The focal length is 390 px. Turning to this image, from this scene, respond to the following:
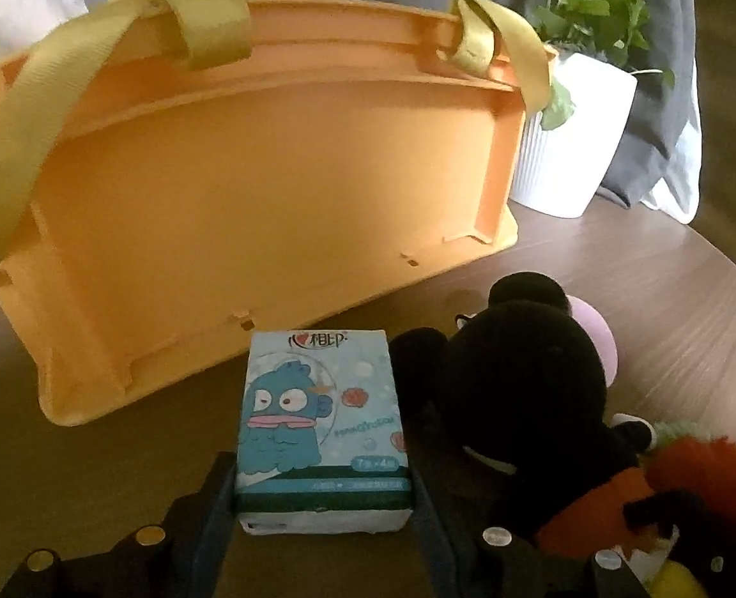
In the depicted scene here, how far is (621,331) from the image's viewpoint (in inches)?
8.35

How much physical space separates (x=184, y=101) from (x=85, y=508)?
5.67 inches

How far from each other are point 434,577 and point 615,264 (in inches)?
11.80

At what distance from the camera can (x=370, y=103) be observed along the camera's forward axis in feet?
0.455

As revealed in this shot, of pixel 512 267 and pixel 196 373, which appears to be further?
pixel 512 267

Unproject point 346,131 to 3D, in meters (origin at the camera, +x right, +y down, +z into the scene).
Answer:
(-0.007, -0.065, 0.142)

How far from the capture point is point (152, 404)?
0.461 feet

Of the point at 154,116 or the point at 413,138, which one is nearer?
the point at 154,116

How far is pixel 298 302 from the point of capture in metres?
0.177

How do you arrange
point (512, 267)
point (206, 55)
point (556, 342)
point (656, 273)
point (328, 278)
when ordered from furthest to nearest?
1. point (656, 273)
2. point (512, 267)
3. point (328, 278)
4. point (556, 342)
5. point (206, 55)

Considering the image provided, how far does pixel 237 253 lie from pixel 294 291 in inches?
1.50

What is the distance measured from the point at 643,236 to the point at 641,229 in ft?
0.057

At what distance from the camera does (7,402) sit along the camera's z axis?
13.0cm

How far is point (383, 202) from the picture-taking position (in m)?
0.180

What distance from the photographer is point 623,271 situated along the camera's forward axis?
0.903 ft

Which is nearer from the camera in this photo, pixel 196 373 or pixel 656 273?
pixel 196 373

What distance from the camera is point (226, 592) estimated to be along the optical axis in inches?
3.56

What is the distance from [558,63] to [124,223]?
0.303 meters

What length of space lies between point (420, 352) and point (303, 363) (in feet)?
0.149

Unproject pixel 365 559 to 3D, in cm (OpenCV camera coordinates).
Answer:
(0.1, 8.2, 10.6)

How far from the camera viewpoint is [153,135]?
0.320 ft

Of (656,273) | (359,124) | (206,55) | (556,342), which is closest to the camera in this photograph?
(206,55)

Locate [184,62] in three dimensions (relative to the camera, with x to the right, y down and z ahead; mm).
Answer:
(-46, -66, 84)
